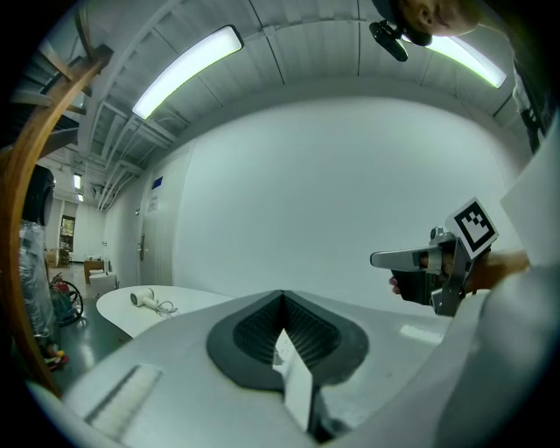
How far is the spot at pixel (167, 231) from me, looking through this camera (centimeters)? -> 97.6
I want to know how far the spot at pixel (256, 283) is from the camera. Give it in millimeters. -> 673
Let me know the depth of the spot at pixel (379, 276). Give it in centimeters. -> 50.7
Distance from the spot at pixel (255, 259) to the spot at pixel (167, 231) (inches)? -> 36.8
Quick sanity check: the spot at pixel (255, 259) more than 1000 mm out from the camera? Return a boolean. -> False
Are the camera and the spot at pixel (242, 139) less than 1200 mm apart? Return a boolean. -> True
